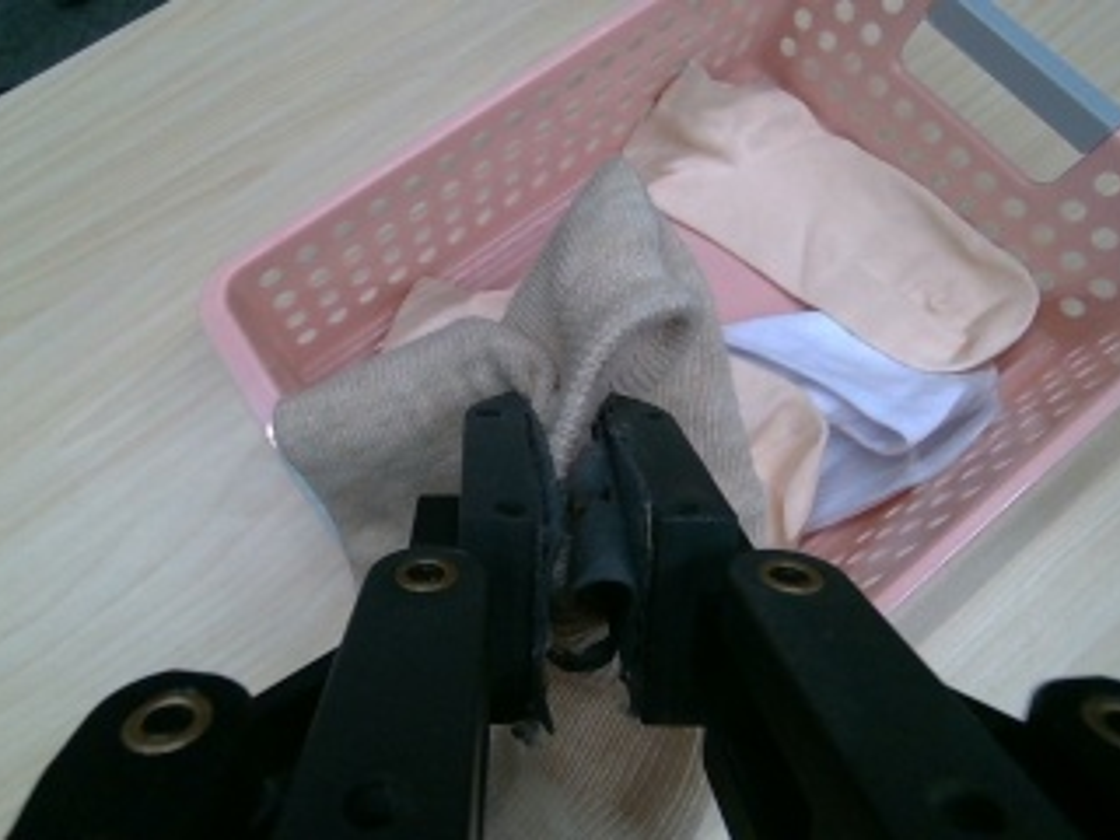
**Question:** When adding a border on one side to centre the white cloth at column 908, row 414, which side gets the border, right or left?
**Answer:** right

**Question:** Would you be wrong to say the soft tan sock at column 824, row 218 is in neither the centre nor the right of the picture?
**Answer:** yes

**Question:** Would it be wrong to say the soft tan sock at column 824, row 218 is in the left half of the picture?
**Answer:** yes

